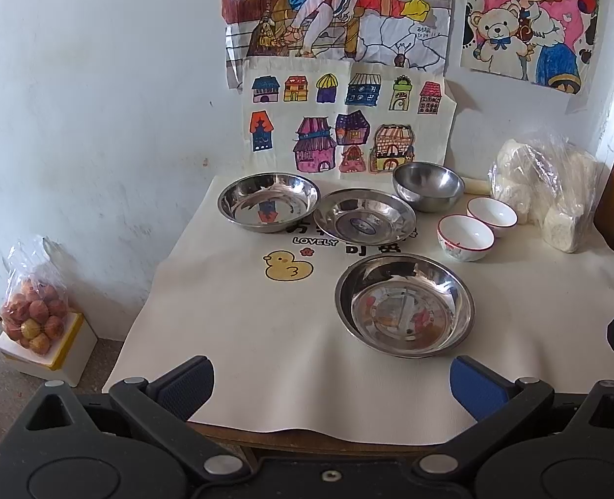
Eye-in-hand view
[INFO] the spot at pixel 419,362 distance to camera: 14.8 inches
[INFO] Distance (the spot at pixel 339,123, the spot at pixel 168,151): 13.5 inches
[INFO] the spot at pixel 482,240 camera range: 20.2 inches
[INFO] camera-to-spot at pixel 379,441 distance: 12.2 inches
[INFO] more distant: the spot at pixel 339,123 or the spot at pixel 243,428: the spot at pixel 339,123
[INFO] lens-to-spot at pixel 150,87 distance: 23.8 inches
